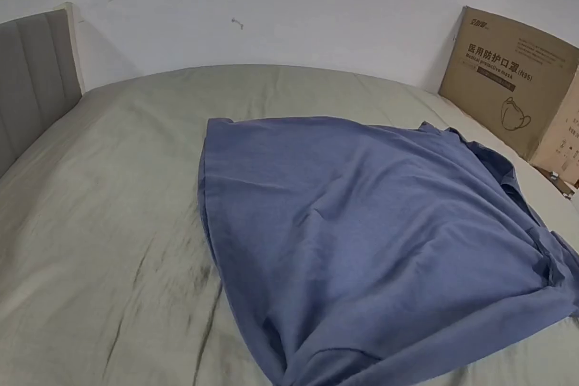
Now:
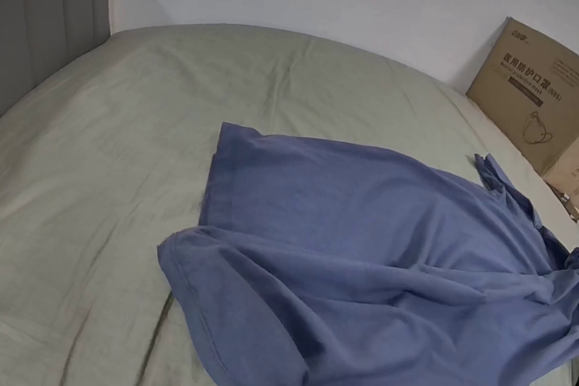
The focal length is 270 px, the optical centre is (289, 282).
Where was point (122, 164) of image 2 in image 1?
[116, 247]
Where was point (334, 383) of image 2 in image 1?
out of view
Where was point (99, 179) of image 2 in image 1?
[96, 266]
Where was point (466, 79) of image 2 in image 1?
[435, 78]
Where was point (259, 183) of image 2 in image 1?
[258, 249]
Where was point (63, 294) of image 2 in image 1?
out of view
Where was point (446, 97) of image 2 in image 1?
[421, 103]
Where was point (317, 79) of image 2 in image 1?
[293, 115]
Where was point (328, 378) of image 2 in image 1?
out of view
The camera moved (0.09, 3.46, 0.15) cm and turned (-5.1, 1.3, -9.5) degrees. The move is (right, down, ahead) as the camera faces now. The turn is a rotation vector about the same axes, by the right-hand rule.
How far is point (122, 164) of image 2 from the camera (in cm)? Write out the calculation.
Same point in image 1: (116, 247)
Lens distortion: too large to triangulate
Estimated depth ~ 22.4 cm
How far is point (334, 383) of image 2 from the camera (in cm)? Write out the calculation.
Same point in image 1: out of view, so can't triangulate
Estimated depth ~ 16.6 cm
